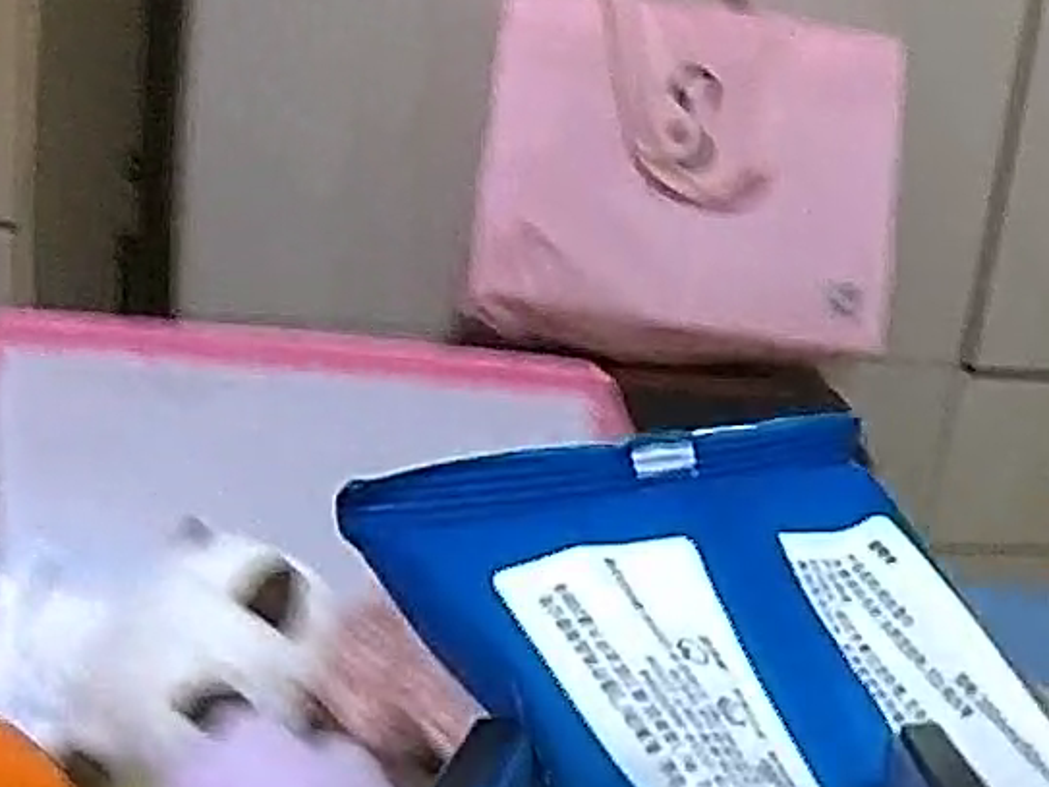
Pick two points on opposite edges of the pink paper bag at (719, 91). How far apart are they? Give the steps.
Actual size ≈ 31.8 cm
Opposite edges: (496, 62), (902, 115)
Size in pixels = sqrt((902 - 496)^2 + (115 - 62)^2) = 409 px
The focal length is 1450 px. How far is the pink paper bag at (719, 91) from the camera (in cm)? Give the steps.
Distance from the camera = focal length * actual size / size in pixels = 1450 * 31.8 / 409 = 112.7 cm
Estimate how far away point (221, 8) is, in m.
1.08
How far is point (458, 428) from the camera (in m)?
0.47
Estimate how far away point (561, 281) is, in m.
1.07
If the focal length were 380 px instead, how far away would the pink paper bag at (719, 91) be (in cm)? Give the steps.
Distance from the camera = focal length * actual size / size in pixels = 380 * 31.8 / 409 = 29.5 cm
